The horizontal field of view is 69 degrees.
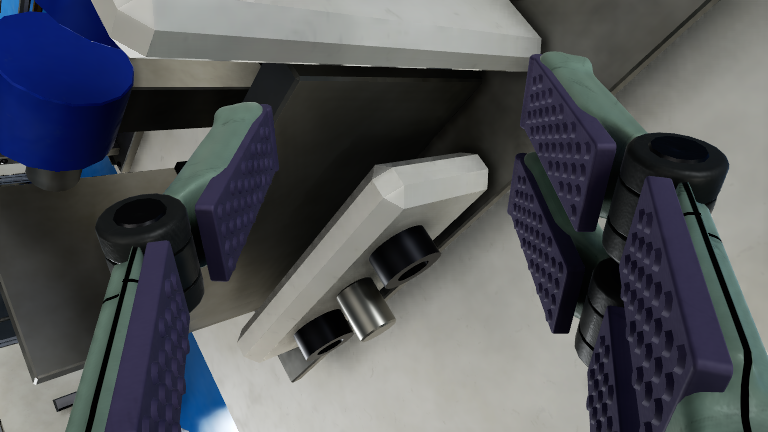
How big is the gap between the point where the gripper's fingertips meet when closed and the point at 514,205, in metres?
0.04

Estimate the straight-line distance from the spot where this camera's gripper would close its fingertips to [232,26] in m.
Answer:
0.08

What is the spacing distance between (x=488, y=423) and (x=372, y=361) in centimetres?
13.4

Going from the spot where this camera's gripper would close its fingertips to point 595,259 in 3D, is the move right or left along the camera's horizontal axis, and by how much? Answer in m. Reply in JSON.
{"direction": "right", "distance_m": 0.039}

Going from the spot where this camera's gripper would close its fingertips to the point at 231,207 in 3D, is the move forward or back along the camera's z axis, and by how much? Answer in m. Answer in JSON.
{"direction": "back", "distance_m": 0.022}

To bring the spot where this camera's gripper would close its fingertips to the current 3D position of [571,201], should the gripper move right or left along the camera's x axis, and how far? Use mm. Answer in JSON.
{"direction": "right", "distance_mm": 32}

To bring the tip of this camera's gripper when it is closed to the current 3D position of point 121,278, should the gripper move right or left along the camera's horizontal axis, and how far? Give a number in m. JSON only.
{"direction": "left", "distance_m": 0.044}

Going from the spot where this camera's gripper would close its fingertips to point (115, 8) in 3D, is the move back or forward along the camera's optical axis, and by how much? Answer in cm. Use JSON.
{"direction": "forward", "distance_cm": 2.3}

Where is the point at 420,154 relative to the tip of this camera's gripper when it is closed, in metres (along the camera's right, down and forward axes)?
(0.023, -0.033, 0.265)

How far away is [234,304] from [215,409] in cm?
273.6

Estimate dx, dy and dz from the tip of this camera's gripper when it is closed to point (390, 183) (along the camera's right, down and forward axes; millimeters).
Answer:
(1, -6, 162)

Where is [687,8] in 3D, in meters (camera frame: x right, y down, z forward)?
(0.146, -0.100, 0.267)

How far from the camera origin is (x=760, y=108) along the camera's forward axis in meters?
0.30

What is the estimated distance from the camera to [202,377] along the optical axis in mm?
2951

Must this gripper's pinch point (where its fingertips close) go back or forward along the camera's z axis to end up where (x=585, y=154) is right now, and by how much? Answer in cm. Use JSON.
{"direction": "back", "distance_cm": 3.6}

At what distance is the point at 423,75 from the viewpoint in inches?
12.17

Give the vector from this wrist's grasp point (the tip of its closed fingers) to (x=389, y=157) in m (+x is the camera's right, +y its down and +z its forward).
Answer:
(0.001, -0.028, 0.241)

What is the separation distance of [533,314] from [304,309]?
0.17 m

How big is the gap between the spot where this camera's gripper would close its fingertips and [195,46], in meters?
0.08

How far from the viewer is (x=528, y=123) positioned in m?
0.13
